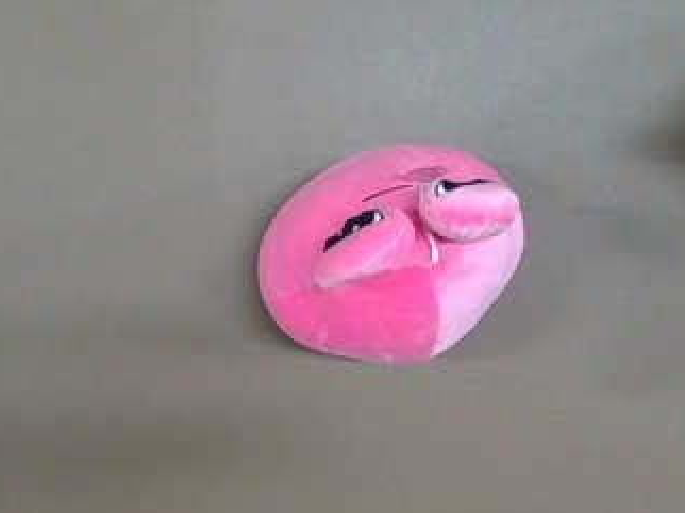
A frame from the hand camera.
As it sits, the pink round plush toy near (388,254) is 16.9 centimetres tall.
